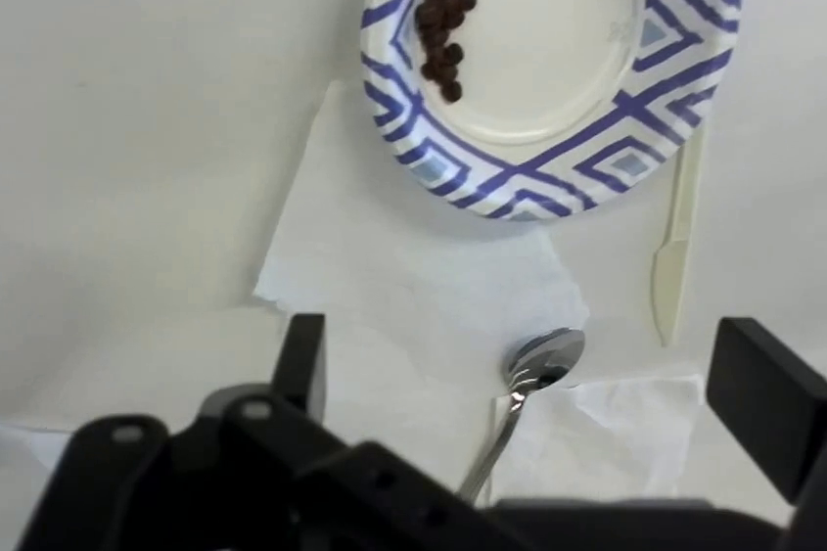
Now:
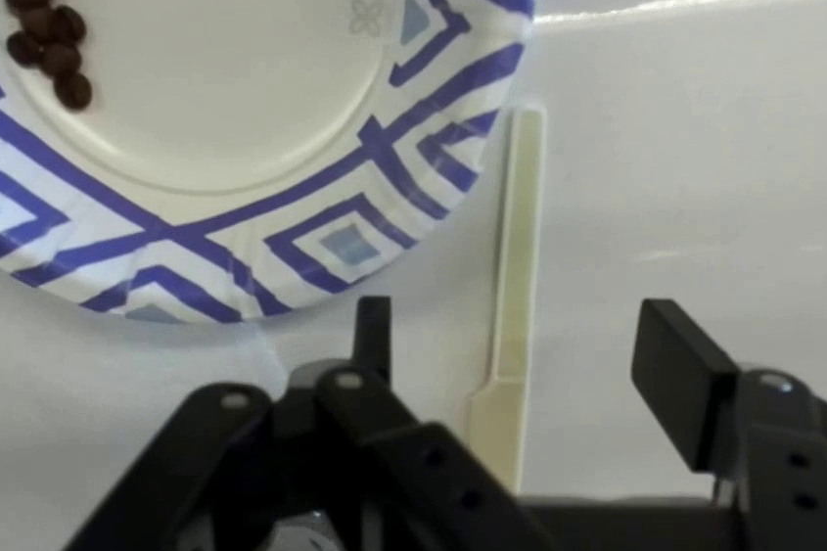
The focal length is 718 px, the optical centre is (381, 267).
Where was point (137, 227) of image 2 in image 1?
[500, 168]
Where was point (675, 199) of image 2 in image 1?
[778, 118]
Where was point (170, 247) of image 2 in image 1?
[522, 177]
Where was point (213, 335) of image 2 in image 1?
[512, 230]
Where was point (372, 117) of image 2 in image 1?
[622, 90]
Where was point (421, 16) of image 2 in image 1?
[658, 31]
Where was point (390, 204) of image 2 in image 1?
[655, 140]
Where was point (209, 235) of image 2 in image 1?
[538, 168]
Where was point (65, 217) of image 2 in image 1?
[469, 167]
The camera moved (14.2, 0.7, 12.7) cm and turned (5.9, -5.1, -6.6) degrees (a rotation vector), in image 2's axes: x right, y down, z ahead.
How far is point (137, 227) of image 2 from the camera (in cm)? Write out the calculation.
Same point in image 1: (500, 168)
Lens distortion: small
Without the rotation = (500, 168) rotated by (-5.9, 5.1, 6.6) degrees = (572, 259)
Shift in x = 572 − 137 = 435 px
Pixels from centre = 572 − 381 = 191 px
Depth = (focal length × move right − pixels from centre × move ahead) ÷ shift = (718 × 14.2 − 191 × 12.7) ÷ 435 = (10195.6 − 2425.7) ÷ 435 = 7769.9 ÷ 435 = 17.9 cm
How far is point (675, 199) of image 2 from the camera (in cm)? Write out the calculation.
Same point in image 1: (778, 118)
Lens distortion: small
Without the rotation = (778, 118) rotated by (-5.9, 5.1, 6.6) degrees = (871, 240)
Shift in x = 871 − 675 = 196 px
Pixels from centre = 871 − 381 = 490 px
Depth = (focal length × move right − pixels from centre × move ahead) ÷ shift = (718 × 14.2 − 490 × 12.7) ÷ 196 = (10195.6 − 6223) ÷ 196 = 3972.6 ÷ 196 = 20.3 cm
